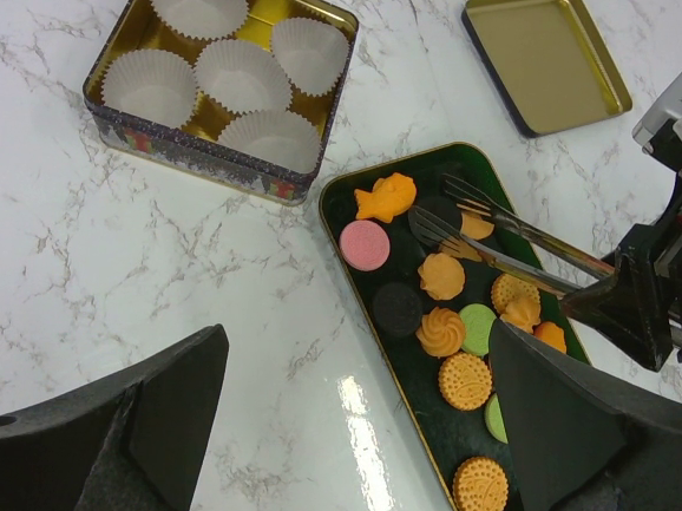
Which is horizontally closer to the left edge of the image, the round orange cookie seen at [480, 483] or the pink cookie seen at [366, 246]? the pink cookie
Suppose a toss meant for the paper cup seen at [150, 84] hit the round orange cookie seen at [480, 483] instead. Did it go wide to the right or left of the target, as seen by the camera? right
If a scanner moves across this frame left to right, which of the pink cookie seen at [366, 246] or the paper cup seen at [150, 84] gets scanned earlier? the paper cup
